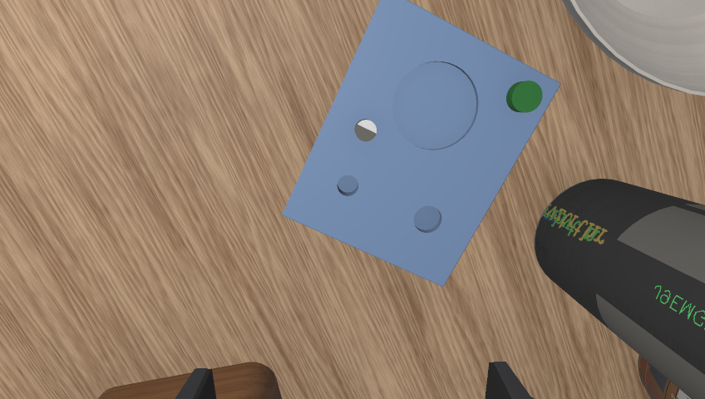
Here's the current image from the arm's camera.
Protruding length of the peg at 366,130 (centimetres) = 1
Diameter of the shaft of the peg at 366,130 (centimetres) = 1
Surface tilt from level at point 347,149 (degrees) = 0
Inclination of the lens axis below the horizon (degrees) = 76
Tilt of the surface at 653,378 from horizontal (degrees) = 75
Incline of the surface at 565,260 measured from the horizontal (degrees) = 90
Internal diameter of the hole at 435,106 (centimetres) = 4
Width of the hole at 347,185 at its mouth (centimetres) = 1
